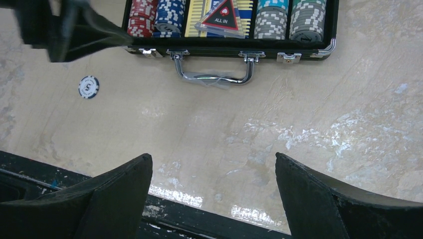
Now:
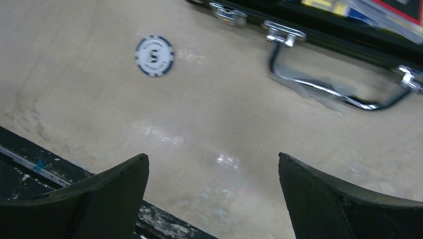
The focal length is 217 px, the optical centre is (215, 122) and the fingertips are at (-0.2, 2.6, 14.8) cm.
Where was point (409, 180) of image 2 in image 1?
[286, 120]
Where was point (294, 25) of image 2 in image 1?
[181, 47]
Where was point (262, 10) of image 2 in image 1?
[163, 45]
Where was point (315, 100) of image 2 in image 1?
[212, 86]
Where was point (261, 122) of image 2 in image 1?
[185, 109]
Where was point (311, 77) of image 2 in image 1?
[204, 74]
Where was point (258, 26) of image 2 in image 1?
[167, 54]
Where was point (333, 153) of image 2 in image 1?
[234, 117]
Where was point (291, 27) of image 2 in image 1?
[180, 49]
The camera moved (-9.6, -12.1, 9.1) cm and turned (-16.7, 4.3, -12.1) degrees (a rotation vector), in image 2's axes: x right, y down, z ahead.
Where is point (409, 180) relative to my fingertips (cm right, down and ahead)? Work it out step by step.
In image 1: (286, 120)
Lens distortion: small
Without the rotation = (286, 120) rotated by (16.7, -4.3, 12.1) degrees = (276, 70)
Disparity in x = 276 − 409 = -133 px
Pixels from centre = 276 − 215 = 61 px
Depth = (focal length × move right − pixels from centre × move ahead) / disparity = (217 × (-9.6) − 61 × 9.1) / (-133) = (-2083.2 − 555.1) / (-133) = -2638.3 / (-133) = 19.8 cm
Right of the camera ≈ 18.0 cm
Down from the camera ≈ 5.4 cm
Offset = (right, down, depth) − fingertips = (18.0, 5.4, 19.8) − (-0.2, 2.6, 14.8) = (18.2, 2.8, 5.0) cm
If I closed now, would that point be between the fingertips? no
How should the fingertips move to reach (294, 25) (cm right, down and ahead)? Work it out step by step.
In image 1: (181, 47)
Lens distortion: small
Without the rotation = (181, 47) rotated by (16.7, -4.3, 12.1) degrees = (184, -44)
Disparity in x = 184 − 294 = -110 px
Pixels from centre = 184 − 215 = -31 px
Depth = (focal length × move right − pixels from centre × move ahead) / disparity = (217 × (-9.6) − (-31) × 9.1) / (-110) = (-2083.2 − (-282.1)) / (-110) = -1801.1 / (-110) = 16.4 cm
Right of the camera = (x − centre x) × depth / focal length = (294 − 215) × 16.4 / 217 = 6.0 cm
Down from the camera = (y − centre y) × depth / focal length = (25 − 122) × 16.4 / 217 = -7.3 cm
Offset = (right, down, depth) − fingertips = (6.0, -7.3, 16.4) − (-0.2, 2.6, 14.8) = (6.2, -9.9, 1.6) cm
If I closed now, would that point be between the fingertips? no
